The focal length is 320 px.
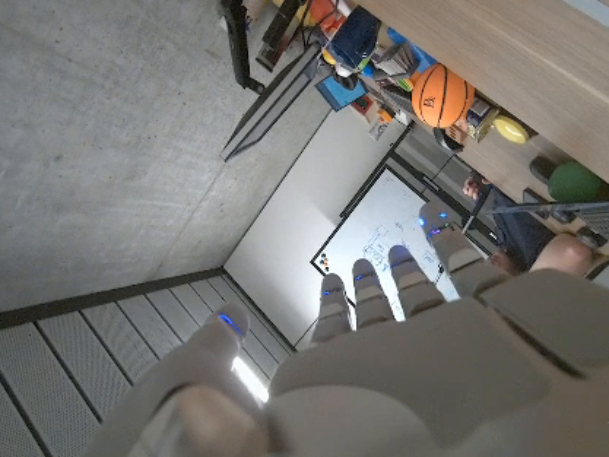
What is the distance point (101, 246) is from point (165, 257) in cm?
48.7

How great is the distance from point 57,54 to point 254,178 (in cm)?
133.9

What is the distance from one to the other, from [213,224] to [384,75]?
1578 mm

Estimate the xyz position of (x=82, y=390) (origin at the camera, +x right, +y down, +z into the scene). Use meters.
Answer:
(-0.905, 0.609, 1.300)

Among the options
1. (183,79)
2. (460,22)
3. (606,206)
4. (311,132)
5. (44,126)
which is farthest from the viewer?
(311,132)

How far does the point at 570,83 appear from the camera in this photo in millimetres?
365

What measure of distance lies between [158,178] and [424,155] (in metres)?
1.632

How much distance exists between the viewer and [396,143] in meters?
1.966

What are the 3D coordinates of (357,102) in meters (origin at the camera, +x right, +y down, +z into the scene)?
(0.326, -0.712, 2.035)

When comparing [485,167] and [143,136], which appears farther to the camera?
[143,136]

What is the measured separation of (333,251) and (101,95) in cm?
147.5

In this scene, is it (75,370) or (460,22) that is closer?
(460,22)

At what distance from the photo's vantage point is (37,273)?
1.334 m

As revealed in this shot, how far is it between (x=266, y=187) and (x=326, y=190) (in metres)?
0.446

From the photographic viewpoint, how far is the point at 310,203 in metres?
2.468

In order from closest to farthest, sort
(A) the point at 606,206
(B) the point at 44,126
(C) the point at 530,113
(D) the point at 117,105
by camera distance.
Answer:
(C) the point at 530,113, (A) the point at 606,206, (B) the point at 44,126, (D) the point at 117,105

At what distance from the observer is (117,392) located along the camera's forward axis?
4.539ft

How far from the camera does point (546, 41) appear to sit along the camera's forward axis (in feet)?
1.113

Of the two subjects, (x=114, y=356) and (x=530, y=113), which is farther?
(x=114, y=356)

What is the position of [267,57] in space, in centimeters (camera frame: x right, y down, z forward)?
(-13.6, -58.1, 122.6)

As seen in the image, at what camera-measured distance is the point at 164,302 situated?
1.971m

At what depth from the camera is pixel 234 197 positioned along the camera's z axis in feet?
7.108

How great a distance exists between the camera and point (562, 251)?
3.378ft
